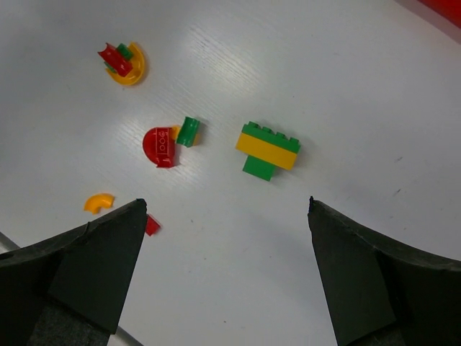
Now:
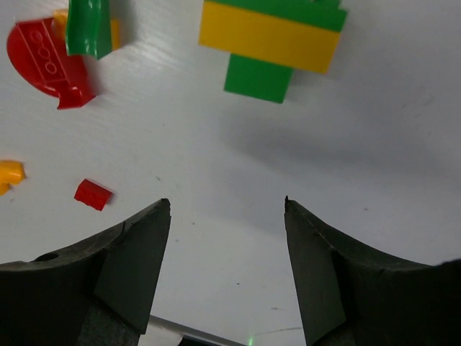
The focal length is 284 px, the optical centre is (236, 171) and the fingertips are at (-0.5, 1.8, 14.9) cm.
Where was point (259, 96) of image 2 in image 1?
[258, 176]
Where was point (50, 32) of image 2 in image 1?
[169, 133]
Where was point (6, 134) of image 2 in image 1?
[116, 178]
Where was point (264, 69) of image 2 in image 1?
[262, 163]
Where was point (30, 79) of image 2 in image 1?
[147, 151]
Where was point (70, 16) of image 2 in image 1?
[182, 129]
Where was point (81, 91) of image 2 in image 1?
[170, 161]
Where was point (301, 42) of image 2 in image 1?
[280, 154]
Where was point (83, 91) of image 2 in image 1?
[171, 162]
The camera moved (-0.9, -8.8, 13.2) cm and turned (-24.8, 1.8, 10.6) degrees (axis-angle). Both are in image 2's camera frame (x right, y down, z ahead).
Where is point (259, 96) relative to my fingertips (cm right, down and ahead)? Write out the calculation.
Match in image 1: (258, 176)
Lens distortion: small
Corrected for the turn = (258, 176) rotated by (24.8, -1.8, -10.6) degrees = (239, 43)
Disparity in y = 43 − 96 = -53 px
Pixels from centre = 43 − 171 = -128 px
Depth = (focal length × move down − pixels from centre × move ahead) / disparity = (284 × (-8.8) − (-128) × 13.2) / (-53) = (-2499.2 − (-1689.6)) / (-53) = -809.6 / (-53) = 15.3 cm
Right of the camera = (x − centre x) × depth / focal length = (259 − 236) × 15.3 / 284 = 1.2 cm
Down from the camera = (y − centre y) × depth / focal length = (96 − 171) × 15.3 / 284 = -4.0 cm
From the fingertips = (right, down, depth) − fingertips = (1.2, -4.0, 15.3) − (-0.5, 1.8, 14.9) = (1.7, -5.8, 0.4) cm
Between the fingers? no
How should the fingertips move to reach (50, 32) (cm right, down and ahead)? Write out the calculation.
Match in image 1: (169, 133)
Lens distortion: small
Corrected for the turn = (169, 133) rotated by (24.8, -1.8, -10.6) degrees = (128, 8)
Disparity in x = 128 − 50 = 78 px
Pixels from centre = 128 − 236 = -108 px
Depth = (focal length × move right − pixels from centre × move ahead) / disparity = (284 × (-0.9) − (-108) × 13.2) / 78 = (-255.6 − (-1425.6)) / 78 = 1170 / 78 = 15.0 cm
Right of the camera ≈ -10.0 cm
Down from the camera ≈ -7.5 cm
From the fingertips = (right, down, depth) − fingertips = (-10.0, -7.5, 15.0) − (-0.5, 1.8, 14.9) = (-9.5, -9.3, 0.1) cm
Between the fingers? no
